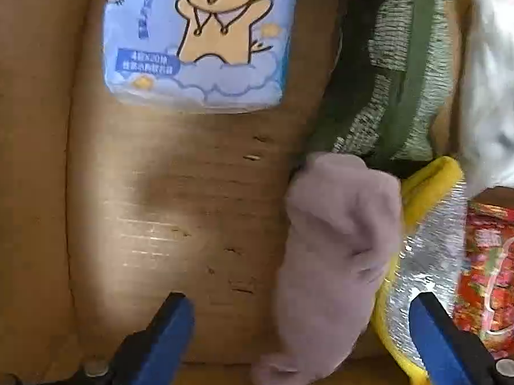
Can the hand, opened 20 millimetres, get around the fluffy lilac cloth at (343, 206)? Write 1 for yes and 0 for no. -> 0
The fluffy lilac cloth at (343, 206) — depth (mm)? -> 137 millimetres
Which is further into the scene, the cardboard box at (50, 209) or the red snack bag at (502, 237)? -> the red snack bag
